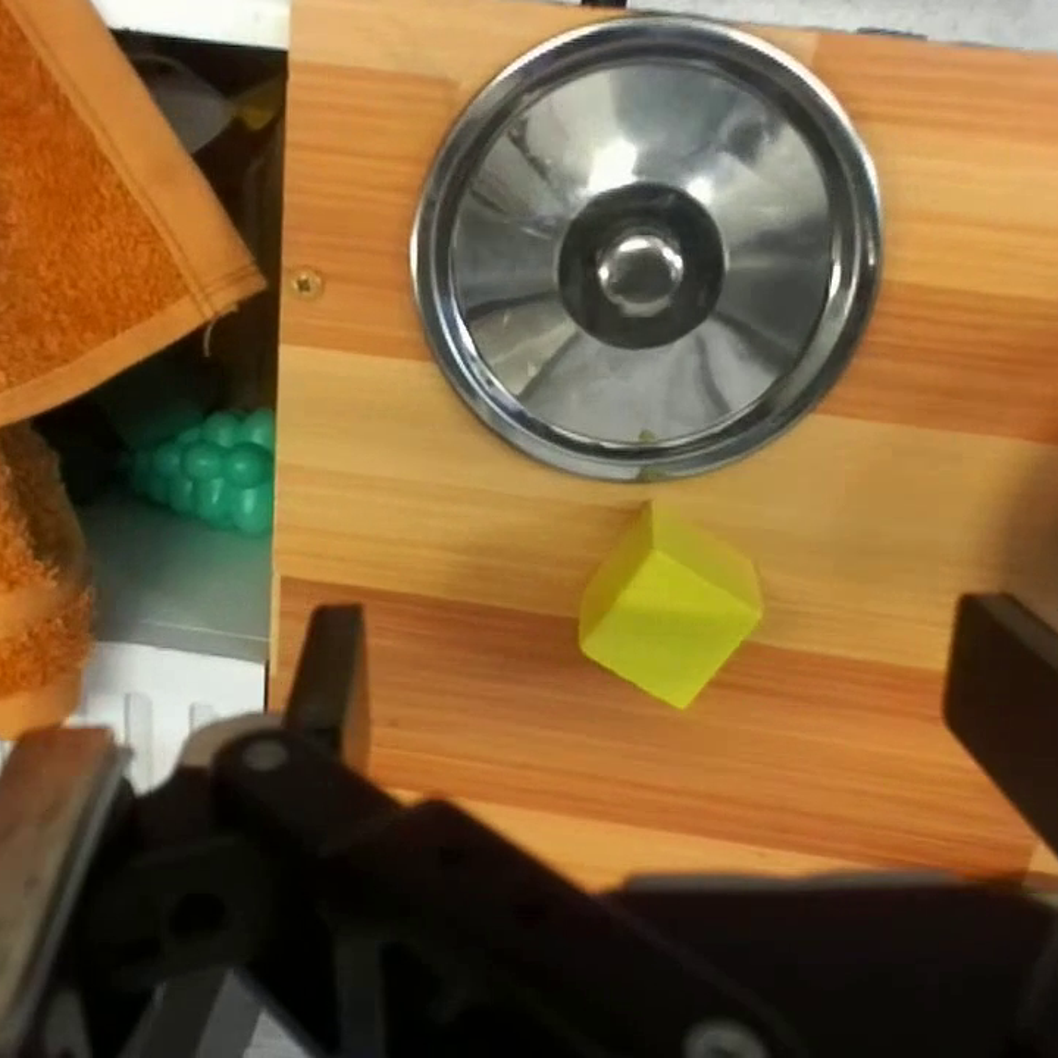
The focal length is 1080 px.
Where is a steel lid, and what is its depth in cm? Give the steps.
Location: (741, 162)
Edges: (410, 249), (880, 249)
Span in pixels = 880 − 410 = 470 px
Physical span ≈ 10.0 cm
Distance from the camera = focal length × physical span / span in pixels = 1080 × 10.0 / 470 = 23.0 cm
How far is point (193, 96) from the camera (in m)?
0.286
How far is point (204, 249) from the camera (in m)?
0.258
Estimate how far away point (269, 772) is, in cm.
10.6
